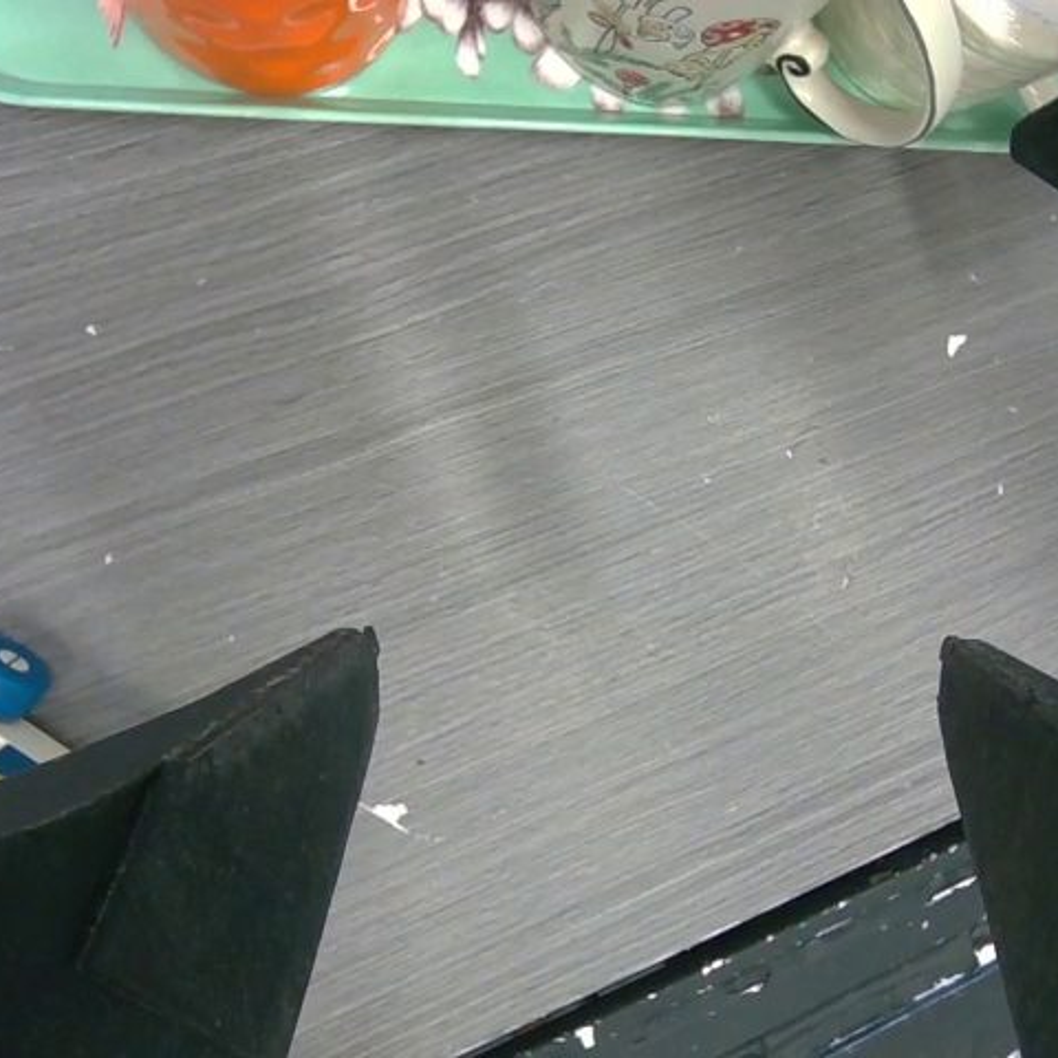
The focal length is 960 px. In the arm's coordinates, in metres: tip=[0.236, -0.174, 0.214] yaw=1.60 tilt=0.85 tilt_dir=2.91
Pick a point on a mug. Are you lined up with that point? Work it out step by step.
Mug: pixel (662, 49)
Going straight down, the gripper lands at: (508, 552)
Gap right in the image ≈ 0.042 m
Gap up in the image ≈ 0.158 m
Image right, in the arm's axes = (cos(yaw), sin(yaw)) = (cos(1.60), sin(1.60)) = (-0.029, 1.000)
Image up, in the arm's axes = (-sin(yaw), cos(yaw)) = (-1.000, -0.029)
Move = gap right · image right + gap up · image up = 0.042 · (-0.029, 1.000) + 0.158 · (-1.000, -0.029) = (-0.159, 0.037) m
New position = tip + move = (0.236, -0.174) + (-0.159, 0.037) = (0.077, -0.137) m
Length of the move = √((-0.159)² + 0.037²) = 0.163 m
Lined up (within 0.02 m)? 0.163 ≥ 0.02, so no
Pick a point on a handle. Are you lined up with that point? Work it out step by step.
Handle: pixel (882, 126)
Going straight down, the gripper lands at: (508, 552)
Gap right in the image ≈ 0.127 m
Gap up in the image ≈ 0.149 m
Image right, in the arm's axes = (cos(yaw), sin(yaw)) = (cos(1.60), sin(1.60)) = (-0.029, 1.000)
Image up, in the arm's axes = (-sin(yaw), cos(yaw)) = (-1.000, -0.029)
Move = gap right · image right + gap up · image up = 0.127 · (-0.029, 1.000) + 0.149 · (-1.000, -0.029) = (-0.153, 0.123) m
New position = tip + move = (0.236, -0.174) + (-0.153, 0.123) = (0.083, -0.051) m
Length of the move = √((-0.153)² + 0.123²) = 0.196 m
Lined up (within 0.02 m)? 0.196 ≥ 0.02, so no
